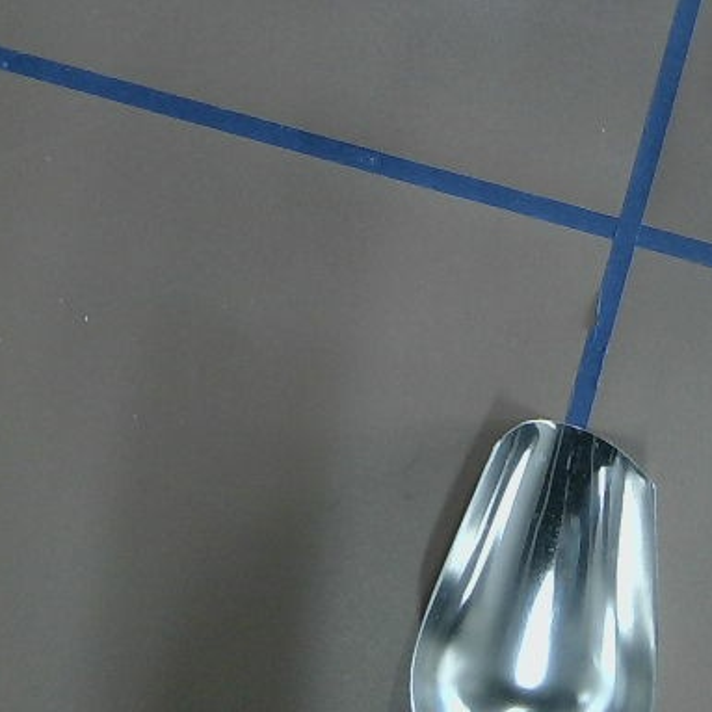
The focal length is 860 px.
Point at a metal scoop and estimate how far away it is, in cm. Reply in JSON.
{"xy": [538, 623], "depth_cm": 35.0}
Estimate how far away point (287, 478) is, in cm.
37.6
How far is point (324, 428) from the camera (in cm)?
37.7
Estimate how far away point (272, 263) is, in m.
0.381
